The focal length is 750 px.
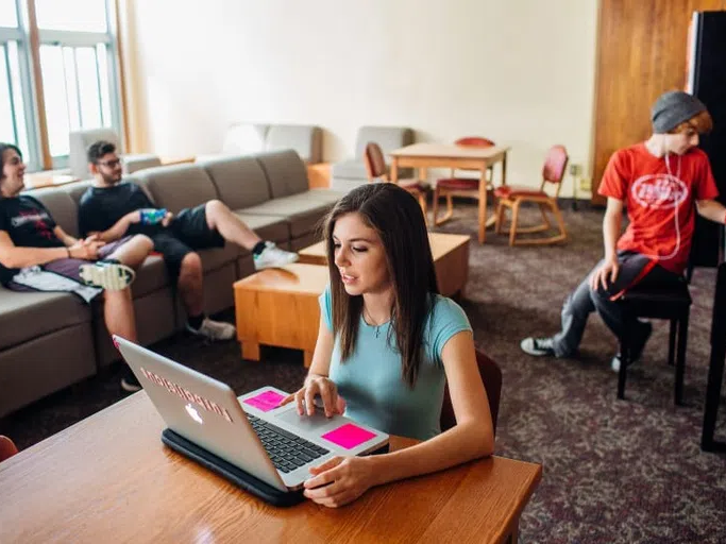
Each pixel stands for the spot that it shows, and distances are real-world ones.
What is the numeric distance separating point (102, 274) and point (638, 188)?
90.2 inches

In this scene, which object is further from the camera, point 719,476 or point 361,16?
point 361,16

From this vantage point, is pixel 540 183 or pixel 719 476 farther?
pixel 540 183

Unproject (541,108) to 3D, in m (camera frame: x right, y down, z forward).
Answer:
(1.71, -1.57, 7.24)

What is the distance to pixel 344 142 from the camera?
825 cm

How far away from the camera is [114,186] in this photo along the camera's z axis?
13.2 feet

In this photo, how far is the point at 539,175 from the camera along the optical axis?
738 cm

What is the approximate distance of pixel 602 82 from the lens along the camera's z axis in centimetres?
666

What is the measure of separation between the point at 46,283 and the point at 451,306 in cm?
238

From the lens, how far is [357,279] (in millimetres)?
1437

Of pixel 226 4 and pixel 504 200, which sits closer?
pixel 504 200

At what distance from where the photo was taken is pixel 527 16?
278 inches

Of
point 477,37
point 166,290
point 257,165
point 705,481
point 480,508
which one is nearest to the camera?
point 480,508

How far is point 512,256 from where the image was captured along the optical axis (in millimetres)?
5575

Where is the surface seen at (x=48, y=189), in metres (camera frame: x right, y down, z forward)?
(-1.63, -0.43, 3.92)

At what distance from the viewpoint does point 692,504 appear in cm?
237

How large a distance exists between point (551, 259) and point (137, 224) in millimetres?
2937

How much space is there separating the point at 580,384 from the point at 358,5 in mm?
5616

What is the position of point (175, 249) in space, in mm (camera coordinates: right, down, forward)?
(-967, -118, 3907)

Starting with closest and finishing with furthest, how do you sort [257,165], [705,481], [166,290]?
1. [705,481]
2. [166,290]
3. [257,165]

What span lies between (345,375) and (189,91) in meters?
8.03

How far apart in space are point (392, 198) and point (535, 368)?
2.24 metres

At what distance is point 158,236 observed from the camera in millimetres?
4046
